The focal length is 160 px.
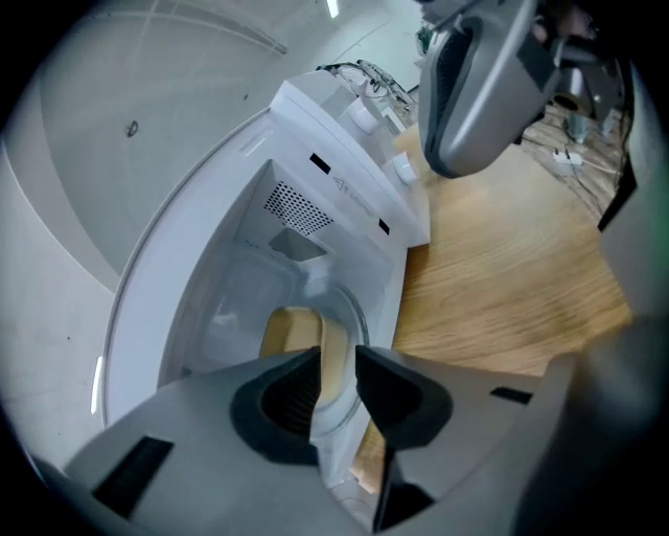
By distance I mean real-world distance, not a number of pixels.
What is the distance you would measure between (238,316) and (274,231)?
0.203 meters

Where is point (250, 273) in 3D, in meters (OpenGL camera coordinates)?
(-0.181, -0.011, -0.312)

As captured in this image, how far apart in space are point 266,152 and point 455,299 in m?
0.237

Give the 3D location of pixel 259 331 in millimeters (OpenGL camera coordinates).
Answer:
(-163, -137, -309)

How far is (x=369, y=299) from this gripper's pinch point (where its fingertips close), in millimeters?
93

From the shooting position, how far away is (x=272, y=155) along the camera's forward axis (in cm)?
9.7

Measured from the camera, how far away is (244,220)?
0.664 feet

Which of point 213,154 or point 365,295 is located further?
point 365,295

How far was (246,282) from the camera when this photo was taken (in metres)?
0.306

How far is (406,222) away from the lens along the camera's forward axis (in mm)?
181

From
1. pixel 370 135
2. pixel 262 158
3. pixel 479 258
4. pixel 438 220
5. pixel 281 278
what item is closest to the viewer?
pixel 262 158

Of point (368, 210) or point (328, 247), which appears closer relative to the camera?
point (368, 210)

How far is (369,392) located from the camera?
0.079m

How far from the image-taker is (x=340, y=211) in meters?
0.139

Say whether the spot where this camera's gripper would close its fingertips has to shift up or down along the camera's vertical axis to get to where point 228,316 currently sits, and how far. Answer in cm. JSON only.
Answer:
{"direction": "down", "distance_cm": 4.4}

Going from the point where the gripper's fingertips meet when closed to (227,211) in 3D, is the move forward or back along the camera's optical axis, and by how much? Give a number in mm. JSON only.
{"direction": "back", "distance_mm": 32}

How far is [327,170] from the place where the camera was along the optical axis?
0.132 meters

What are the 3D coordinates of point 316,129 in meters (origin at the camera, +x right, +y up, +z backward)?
(-0.016, 0.116, -0.106)

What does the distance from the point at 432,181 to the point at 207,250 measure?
1.199 feet

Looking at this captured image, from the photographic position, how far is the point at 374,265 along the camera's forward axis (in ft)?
0.690

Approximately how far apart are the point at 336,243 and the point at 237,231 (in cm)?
18.0

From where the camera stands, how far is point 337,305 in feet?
0.751

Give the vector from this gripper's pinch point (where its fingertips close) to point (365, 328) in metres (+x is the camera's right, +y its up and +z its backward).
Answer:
(0.028, -0.018, -0.069)

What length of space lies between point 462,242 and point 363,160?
169 mm

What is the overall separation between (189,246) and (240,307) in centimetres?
27.6

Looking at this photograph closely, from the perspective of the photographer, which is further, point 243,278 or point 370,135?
point 243,278

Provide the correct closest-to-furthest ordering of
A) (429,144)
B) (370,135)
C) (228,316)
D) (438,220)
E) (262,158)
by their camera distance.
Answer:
(429,144) → (262,158) → (370,135) → (438,220) → (228,316)
